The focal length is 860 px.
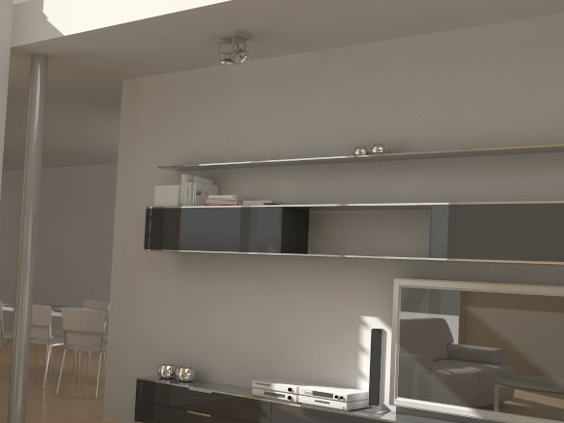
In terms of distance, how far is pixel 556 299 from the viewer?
4510mm

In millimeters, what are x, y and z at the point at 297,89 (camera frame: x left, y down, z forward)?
(-100, -807, 5724)

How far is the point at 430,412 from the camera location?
4.97 meters

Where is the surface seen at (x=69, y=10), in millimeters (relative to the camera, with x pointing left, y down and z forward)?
(1372, -1300, 5493)

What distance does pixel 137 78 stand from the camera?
6.66m

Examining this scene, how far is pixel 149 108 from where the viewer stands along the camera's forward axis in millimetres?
6554

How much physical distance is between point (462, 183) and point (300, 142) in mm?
1183

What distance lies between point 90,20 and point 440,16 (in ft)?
7.03

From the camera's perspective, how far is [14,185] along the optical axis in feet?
45.0

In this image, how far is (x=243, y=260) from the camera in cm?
588

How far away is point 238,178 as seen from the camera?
5.96 m

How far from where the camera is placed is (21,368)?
5834 millimetres

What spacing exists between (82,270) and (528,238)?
30.1 feet

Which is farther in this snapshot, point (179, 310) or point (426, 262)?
point (179, 310)

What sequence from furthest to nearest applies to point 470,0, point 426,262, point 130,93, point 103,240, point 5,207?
point 5,207 > point 103,240 > point 130,93 > point 426,262 > point 470,0

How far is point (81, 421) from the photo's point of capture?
262 inches

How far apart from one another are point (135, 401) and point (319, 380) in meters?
1.39

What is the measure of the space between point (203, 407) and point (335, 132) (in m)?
1.98

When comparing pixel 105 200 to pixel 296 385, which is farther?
pixel 105 200

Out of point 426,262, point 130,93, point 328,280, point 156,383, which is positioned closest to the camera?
point 426,262

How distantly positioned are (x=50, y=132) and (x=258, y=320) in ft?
15.9

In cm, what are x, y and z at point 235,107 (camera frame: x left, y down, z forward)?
(33, -73, 603)

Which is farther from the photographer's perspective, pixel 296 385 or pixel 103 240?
pixel 103 240
